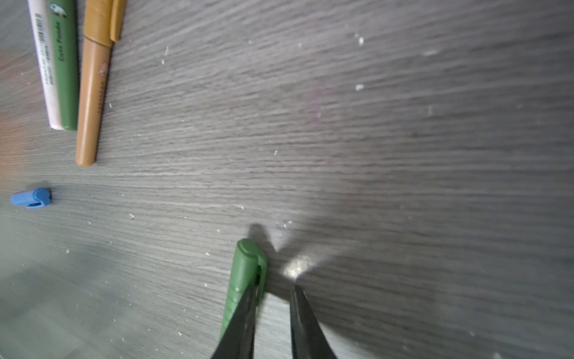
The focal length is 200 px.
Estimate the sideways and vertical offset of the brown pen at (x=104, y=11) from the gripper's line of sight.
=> Left 3.6 inches, then up 4.6 inches.
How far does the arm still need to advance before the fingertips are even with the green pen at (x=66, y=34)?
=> About 3.9 inches.
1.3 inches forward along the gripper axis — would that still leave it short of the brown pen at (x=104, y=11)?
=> Yes.
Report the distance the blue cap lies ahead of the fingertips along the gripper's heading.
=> About 3.9 inches.
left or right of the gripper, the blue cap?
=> Left.
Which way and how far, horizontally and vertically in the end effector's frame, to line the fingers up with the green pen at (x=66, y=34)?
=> Left 5.3 inches, then up 4.3 inches.
